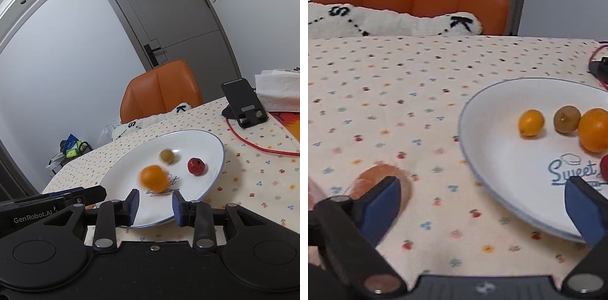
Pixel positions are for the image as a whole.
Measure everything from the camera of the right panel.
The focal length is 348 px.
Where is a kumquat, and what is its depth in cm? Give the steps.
Position in the image: (531, 123)
Edges: (531, 109), (531, 138)
Span in pixels = 138 - 109 = 29 px
Actual span ~ 2.6 cm
Distance = focal length * actual span / span in pixels = 348 * 2.6 / 29 = 31.2 cm
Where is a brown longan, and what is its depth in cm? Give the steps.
Position in the image: (566, 118)
Edges: (561, 134), (571, 105)
Span in pixels = sqrt((571 - 561)**2 + (134 - 105)**2) = 31 px
Actual span ~ 2.9 cm
Distance = focal length * actual span / span in pixels = 348 * 2.9 / 31 = 32.6 cm
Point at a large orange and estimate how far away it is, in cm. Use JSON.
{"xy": [599, 130], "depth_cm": 29.2}
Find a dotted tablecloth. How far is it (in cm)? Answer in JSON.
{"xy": [339, 92], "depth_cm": 34.7}
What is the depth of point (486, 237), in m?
0.224
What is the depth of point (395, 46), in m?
0.469
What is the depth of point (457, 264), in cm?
20.0
